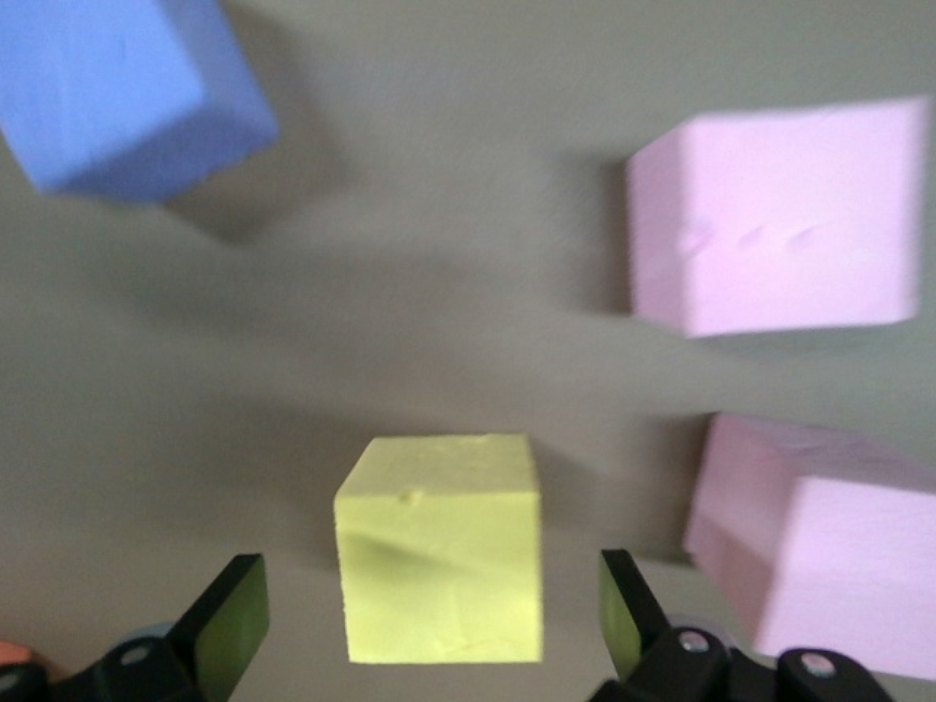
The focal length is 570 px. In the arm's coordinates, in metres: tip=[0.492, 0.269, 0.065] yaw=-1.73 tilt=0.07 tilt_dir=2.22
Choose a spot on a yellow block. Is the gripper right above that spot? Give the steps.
Yellow block: pixel (439, 547)
Where the gripper would land: (437, 541)
Gap right in the image ≈ 0.000 m
Gap up in the image ≈ -0.003 m
Image right, in the arm's axes = (cos(yaw), sin(yaw)) = (cos(-1.73), sin(-1.73)) = (-0.159, -0.987)
Image up, in the arm's axes = (-sin(yaw), cos(yaw)) = (0.987, -0.159)
Move = gap right · image right + gap up · image up = 0.000 · (-0.159, -0.987) + (-0.003) · (0.987, -0.159) = (-0.003, 0.000) m
New position = tip + move = (0.492, 0.269) + (-0.003, 0.000) = (0.489, 0.269) m
Length of the move = √((-0.003)² + 0.000²) = 0.003 m
Lined up (within 0.02 m)? 0.003 < 0.02, so yes
